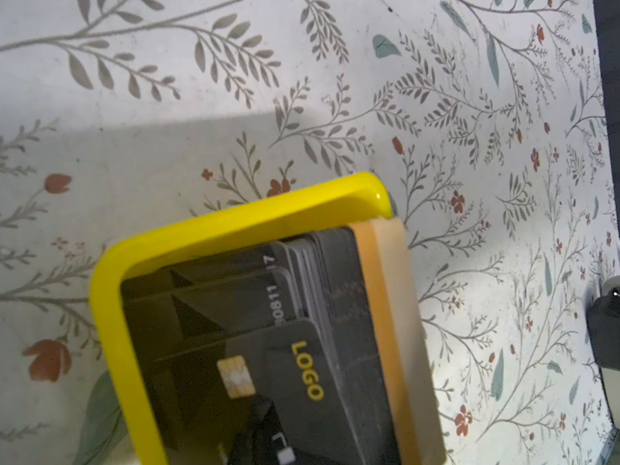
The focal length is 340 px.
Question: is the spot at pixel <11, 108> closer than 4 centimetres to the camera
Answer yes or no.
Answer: no

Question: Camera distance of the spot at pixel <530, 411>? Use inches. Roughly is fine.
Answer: It's 11 inches away.

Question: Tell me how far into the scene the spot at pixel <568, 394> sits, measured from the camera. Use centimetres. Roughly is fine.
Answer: Roughly 34 centimetres.

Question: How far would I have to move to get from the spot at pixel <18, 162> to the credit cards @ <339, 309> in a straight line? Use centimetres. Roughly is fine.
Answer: It's about 10 centimetres.

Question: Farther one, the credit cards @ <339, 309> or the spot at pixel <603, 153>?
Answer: Farther: the spot at pixel <603, 153>

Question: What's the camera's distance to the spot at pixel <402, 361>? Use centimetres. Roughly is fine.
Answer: Approximately 11 centimetres.

